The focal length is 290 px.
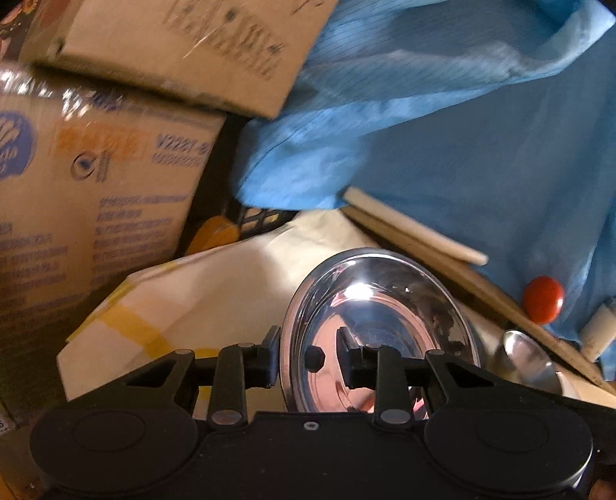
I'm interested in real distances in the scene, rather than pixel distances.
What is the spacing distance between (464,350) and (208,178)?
0.267 meters

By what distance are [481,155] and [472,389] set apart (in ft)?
1.254

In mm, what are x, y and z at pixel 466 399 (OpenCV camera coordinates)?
(40, 36, 61)

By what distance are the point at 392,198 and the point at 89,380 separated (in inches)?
15.61

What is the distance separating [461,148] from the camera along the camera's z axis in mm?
339

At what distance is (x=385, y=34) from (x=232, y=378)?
28.2 cm

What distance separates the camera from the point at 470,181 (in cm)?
35.8

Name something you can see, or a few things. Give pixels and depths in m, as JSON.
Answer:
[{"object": "cream cloth", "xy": [212, 292], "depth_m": 0.210}, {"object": "large shiny steel plate", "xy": [385, 307], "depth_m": 0.201}]

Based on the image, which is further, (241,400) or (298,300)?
(298,300)

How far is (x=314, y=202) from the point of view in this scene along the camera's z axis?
364 mm

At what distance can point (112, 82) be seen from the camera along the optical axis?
11.0 cm

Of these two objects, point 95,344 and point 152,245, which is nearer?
point 95,344

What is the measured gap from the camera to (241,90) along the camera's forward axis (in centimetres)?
16.1

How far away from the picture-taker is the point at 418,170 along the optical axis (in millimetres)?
366

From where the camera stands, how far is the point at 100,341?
0.432 ft

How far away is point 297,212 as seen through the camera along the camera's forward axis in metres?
0.408

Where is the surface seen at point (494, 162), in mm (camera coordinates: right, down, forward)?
(263, -143, 334)

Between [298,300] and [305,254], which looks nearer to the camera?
[298,300]
